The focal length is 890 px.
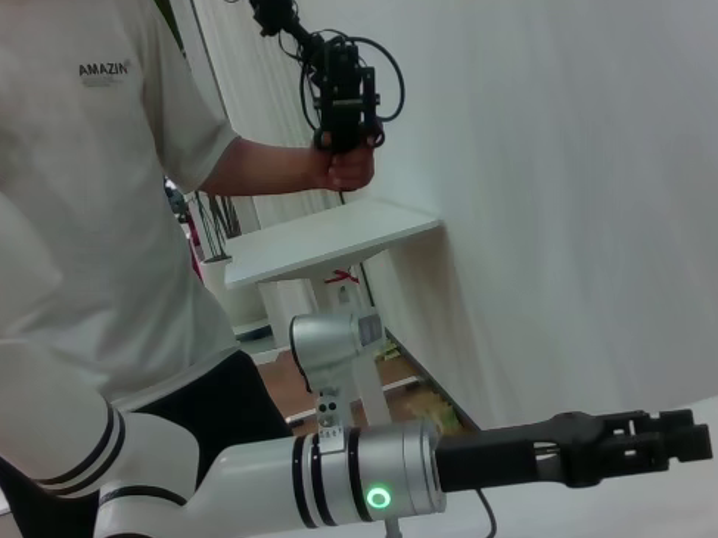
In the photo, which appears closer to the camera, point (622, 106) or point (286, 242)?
point (622, 106)

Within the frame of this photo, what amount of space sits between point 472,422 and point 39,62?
5.578 feet

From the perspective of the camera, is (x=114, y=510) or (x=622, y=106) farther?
(x=622, y=106)

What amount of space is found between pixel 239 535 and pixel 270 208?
303.1 cm

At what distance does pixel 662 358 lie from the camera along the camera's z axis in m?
1.192

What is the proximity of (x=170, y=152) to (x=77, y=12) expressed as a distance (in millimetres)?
224

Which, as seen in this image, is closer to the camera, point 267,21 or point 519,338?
point 267,21

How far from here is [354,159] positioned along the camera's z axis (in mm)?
1198

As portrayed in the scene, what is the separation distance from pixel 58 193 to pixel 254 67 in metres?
2.500

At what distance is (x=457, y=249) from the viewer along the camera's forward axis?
6.783ft

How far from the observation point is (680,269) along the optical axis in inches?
42.57

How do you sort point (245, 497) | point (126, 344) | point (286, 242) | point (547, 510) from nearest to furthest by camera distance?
point (245, 497) → point (547, 510) → point (126, 344) → point (286, 242)

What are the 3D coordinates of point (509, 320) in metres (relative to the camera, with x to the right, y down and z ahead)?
(0.307, 0.106, 1.816)

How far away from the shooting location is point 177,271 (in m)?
1.177

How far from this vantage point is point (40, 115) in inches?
39.89

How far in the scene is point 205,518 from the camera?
0.531m

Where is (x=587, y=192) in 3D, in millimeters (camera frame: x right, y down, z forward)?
(327, -110, 1279)

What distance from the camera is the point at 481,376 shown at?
2192mm

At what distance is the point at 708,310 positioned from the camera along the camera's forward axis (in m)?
1.046

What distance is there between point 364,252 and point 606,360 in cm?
87.7

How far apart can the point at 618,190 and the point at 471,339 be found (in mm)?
1043

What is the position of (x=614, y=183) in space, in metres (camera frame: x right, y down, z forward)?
(0.338, -0.113, 1.188)

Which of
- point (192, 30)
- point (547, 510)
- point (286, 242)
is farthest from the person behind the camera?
point (192, 30)
